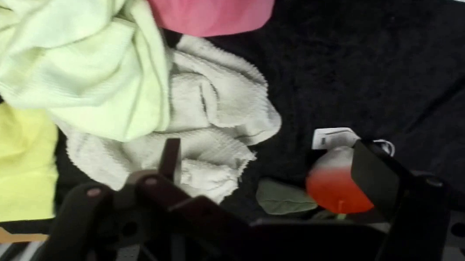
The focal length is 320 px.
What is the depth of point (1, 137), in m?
0.406
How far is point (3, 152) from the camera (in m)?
0.417
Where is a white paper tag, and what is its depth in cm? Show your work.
Pixel: (331, 138)
Opposite edges: (313, 139), (358, 137)
Span in the image = sqrt((358 - 313)**2 + (139 - 137)**2) = 45 px
True span ~ 5.4 cm
Depth = focal length * true span / span in the image = 320 * 5.4 / 45 = 38.4 cm
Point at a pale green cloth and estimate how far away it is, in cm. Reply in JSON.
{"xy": [73, 41], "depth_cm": 27.2}
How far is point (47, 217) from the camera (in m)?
0.471
